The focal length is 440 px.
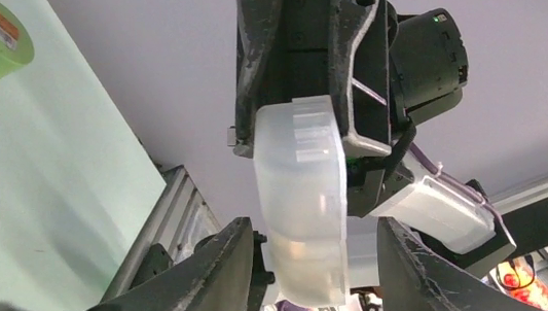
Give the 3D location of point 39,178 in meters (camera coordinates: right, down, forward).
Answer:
(-0.226, 0.023, 0.453)

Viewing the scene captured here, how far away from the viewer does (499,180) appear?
0.775m

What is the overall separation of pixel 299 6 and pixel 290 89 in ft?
0.131

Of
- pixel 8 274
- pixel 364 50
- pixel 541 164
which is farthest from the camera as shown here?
pixel 541 164

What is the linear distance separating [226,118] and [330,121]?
631 millimetres

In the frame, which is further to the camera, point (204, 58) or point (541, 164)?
point (541, 164)

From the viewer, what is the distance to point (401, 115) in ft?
0.993

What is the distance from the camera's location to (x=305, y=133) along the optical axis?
0.119 metres

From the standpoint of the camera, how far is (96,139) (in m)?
0.574

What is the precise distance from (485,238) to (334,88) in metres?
0.398

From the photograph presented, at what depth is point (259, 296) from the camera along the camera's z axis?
17.63 inches

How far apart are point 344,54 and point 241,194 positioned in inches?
26.10

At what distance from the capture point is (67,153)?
0.511m

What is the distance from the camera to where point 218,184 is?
31.33 inches

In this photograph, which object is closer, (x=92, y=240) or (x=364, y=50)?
(x=364, y=50)

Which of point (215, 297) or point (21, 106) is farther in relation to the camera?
point (21, 106)

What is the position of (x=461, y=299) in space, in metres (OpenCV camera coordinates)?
(0.034, 0.026, 0.075)

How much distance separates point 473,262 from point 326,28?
360 millimetres

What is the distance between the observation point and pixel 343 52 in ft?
0.501

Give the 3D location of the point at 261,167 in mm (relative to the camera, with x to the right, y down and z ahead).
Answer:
(-3, 3, 119)

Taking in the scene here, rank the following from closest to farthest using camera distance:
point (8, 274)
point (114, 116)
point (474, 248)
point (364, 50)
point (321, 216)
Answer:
point (321, 216) → point (364, 50) → point (8, 274) → point (474, 248) → point (114, 116)

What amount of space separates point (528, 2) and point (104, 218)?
2.201ft

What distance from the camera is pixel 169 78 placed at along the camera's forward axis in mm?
718
